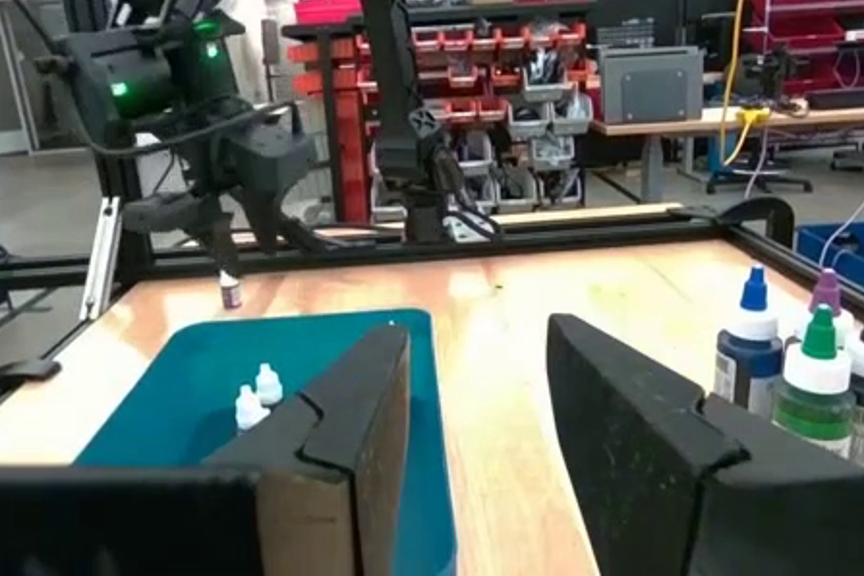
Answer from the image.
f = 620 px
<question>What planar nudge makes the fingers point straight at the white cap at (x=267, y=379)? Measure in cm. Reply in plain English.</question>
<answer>In the wrist camera view, aligning the jaws with the white cap at (x=267, y=379) takes a move of 12.2 centimetres left and 20.0 centimetres down.</answer>
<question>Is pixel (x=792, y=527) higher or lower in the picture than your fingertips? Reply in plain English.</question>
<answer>In the picture, pixel (x=792, y=527) appears lower than the fingertips.</answer>
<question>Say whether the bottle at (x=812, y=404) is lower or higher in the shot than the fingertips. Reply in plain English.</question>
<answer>In the shot, the bottle at (x=812, y=404) appears lower than the fingertips.</answer>
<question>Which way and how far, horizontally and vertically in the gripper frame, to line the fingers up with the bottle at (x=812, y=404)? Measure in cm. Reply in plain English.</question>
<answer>To center the bottle at (x=812, y=404) on the tool axis, the gripper moves 17.6 centimetres right and 12.5 centimetres down.</answer>
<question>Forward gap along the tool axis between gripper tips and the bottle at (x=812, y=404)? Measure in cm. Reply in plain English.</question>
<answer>Moving straight along its axis, the tool tip reaches the level of the bottle at (x=812, y=404) after 15.0 centimetres.</answer>
